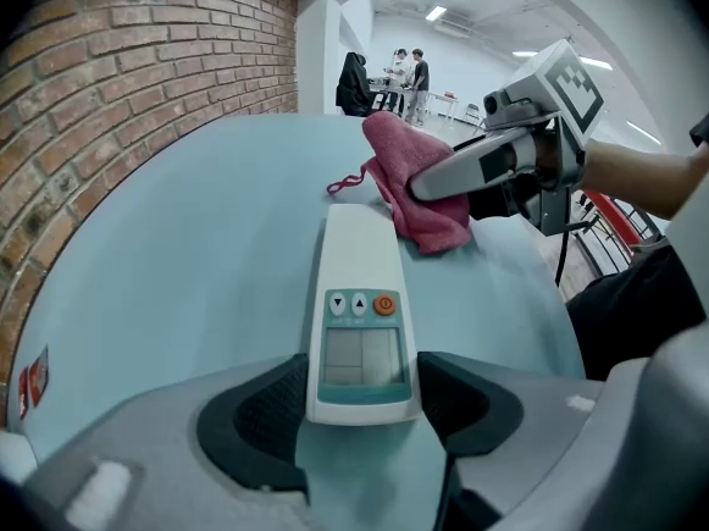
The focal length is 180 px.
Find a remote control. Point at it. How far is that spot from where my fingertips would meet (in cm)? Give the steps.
Where the fingertips would meet: pixel (372, 348), depth ≈ 11.0 cm
Remote control: pixel (360, 286), depth ≈ 11.6 cm
Forward = object depth - fingertip depth = 11.6 - 11.0 = 0.6 cm
Right of the fingertips ≈ -0.8 cm
Down from the fingertips ≈ -3.9 cm
Distance = √(forward² + right² + down²) = √(0.6² + (-0.8)² + (-3.9)²) = 4.0 cm
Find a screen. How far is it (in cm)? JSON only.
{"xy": [360, 368], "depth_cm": 8.4}
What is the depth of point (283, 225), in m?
0.160
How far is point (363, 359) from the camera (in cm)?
8.7
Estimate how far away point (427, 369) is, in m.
0.078
